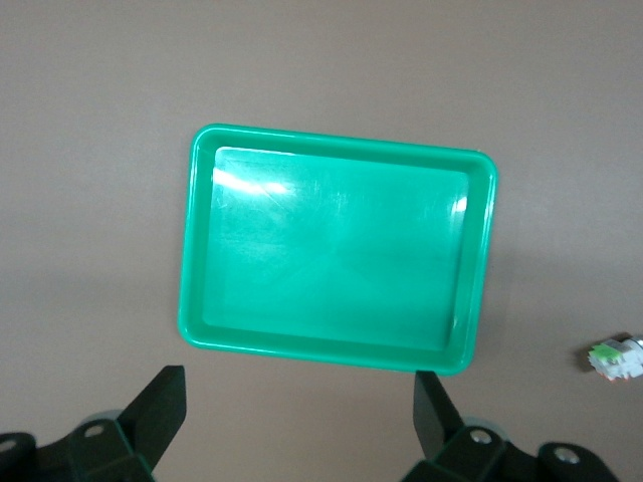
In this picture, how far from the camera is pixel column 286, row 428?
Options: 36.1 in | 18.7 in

18.7 in

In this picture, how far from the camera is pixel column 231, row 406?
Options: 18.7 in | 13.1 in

18.7 in

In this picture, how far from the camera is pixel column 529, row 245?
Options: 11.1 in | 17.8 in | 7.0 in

17.8 in

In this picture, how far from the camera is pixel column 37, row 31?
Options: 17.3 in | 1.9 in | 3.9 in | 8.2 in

17.3 in

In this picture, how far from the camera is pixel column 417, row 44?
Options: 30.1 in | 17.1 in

17.1 in

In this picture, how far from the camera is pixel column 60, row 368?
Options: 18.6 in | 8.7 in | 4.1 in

18.6 in

